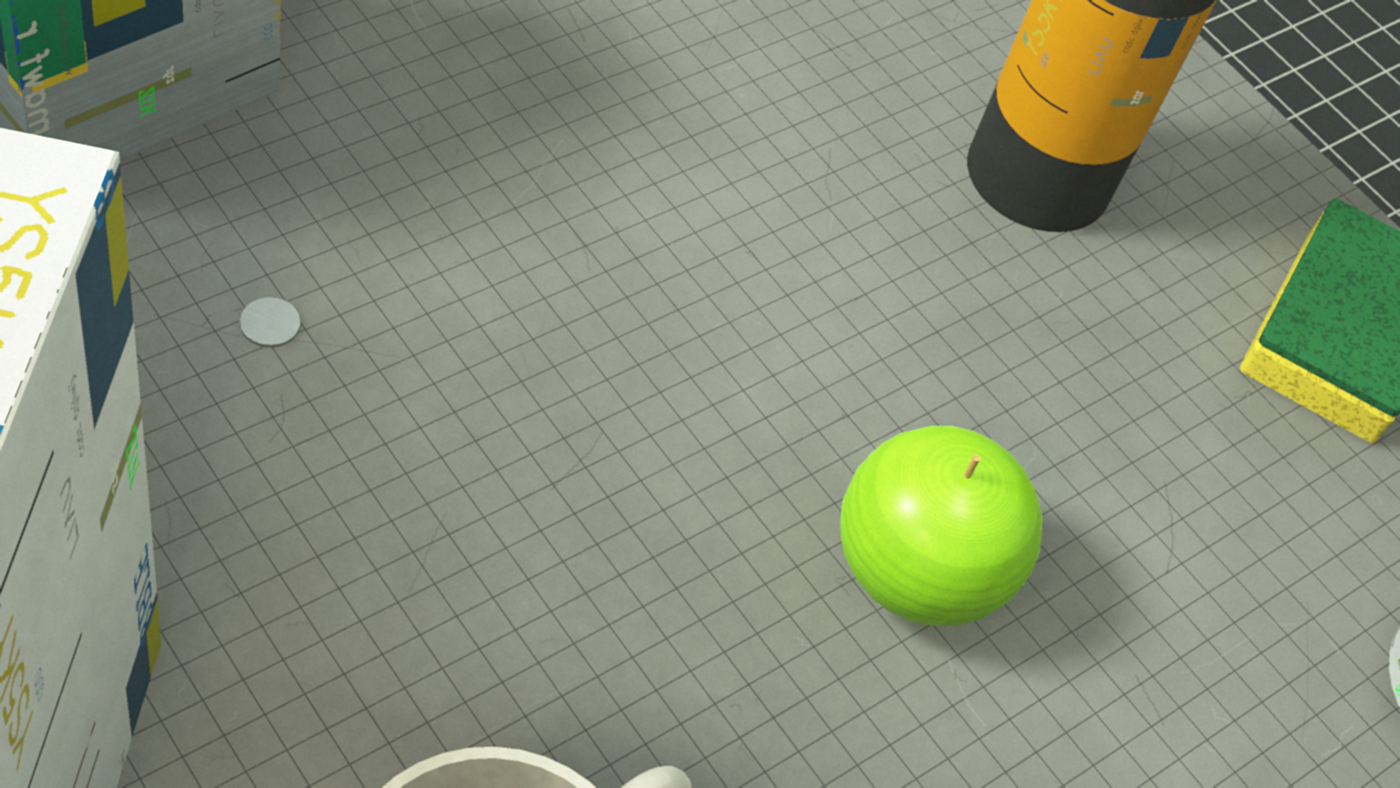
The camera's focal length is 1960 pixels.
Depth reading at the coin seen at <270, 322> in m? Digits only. 0.675
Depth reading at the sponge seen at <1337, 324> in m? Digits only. 0.735
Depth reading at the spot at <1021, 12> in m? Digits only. 0.842
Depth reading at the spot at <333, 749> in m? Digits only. 0.591
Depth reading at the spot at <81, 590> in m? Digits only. 0.471
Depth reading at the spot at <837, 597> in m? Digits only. 0.654
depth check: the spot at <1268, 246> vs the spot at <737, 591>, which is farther spot at <1268, 246>
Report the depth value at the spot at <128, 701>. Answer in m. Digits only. 0.563
